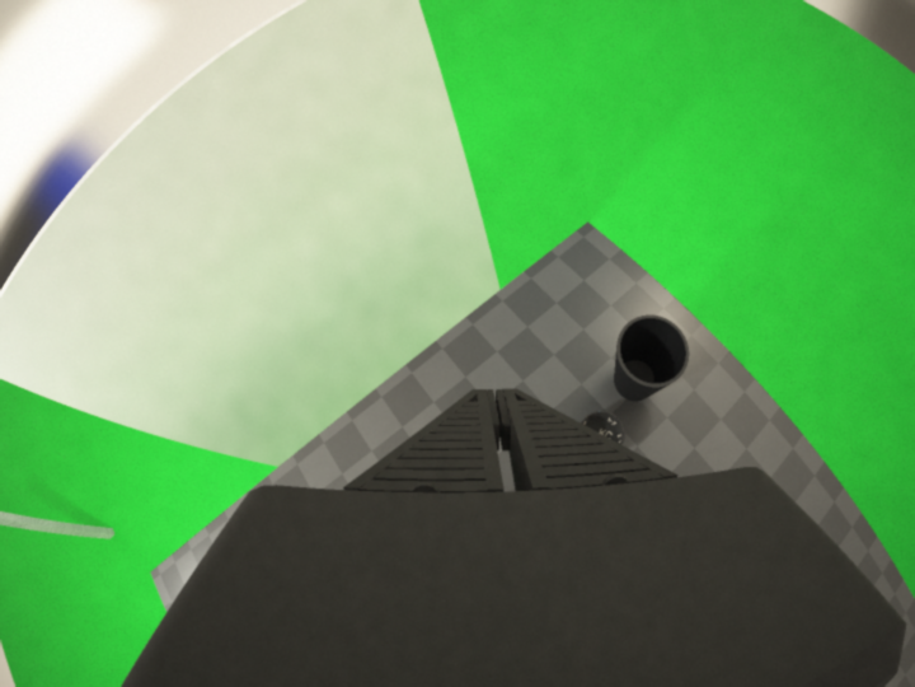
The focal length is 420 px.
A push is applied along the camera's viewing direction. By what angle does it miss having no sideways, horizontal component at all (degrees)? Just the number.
25
